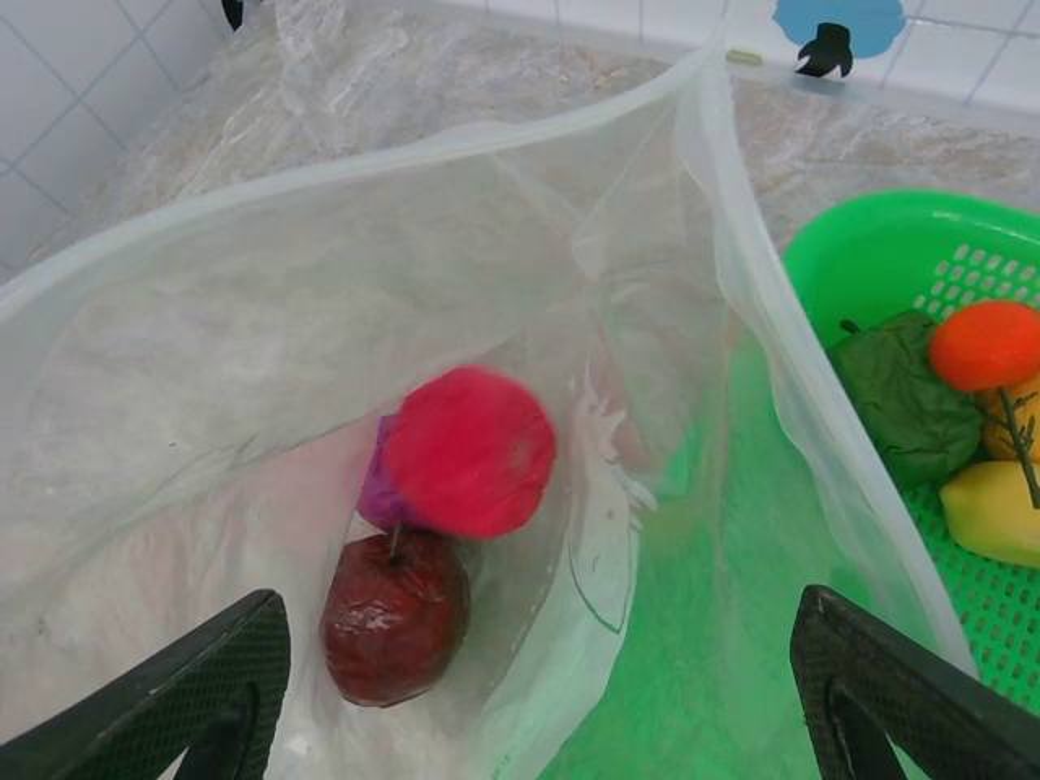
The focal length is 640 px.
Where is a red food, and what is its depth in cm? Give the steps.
Location: (395, 621)
Endpoints: (394, 554), (394, 704)
Size in the image = 704 - 554 = 150 px
True size ~ 6.5 cm
Distance from the camera = focal length * true size / size in the image = 640 * 6.5 / 150 = 27.7 cm
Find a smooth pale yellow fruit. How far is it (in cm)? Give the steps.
Location: (992, 515)
Endpoints: (990, 462), (990, 558)
Size in the image = 558 - 462 = 96 px
True size ~ 4.6 cm
Distance from the camera = focal length * true size / size in the image = 640 * 4.6 / 96 = 30.7 cm
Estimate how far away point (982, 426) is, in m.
0.301
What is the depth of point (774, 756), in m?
0.287
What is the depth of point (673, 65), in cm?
49.3
